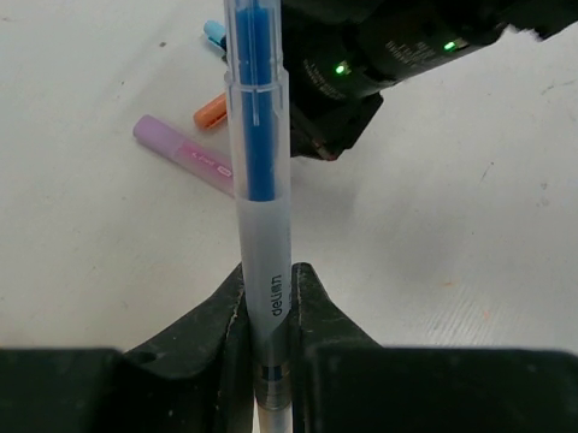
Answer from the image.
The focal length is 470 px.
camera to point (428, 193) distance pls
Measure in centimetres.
Looks like 40.8 cm.

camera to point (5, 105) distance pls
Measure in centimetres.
Looks like 43.7 cm.

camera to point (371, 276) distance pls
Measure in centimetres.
Looks like 38.3 cm.

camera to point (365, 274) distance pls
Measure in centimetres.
Looks like 38.3 cm.

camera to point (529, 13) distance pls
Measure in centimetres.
Looks like 16.7 cm.

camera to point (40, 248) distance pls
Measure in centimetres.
Looks like 38.9 cm.

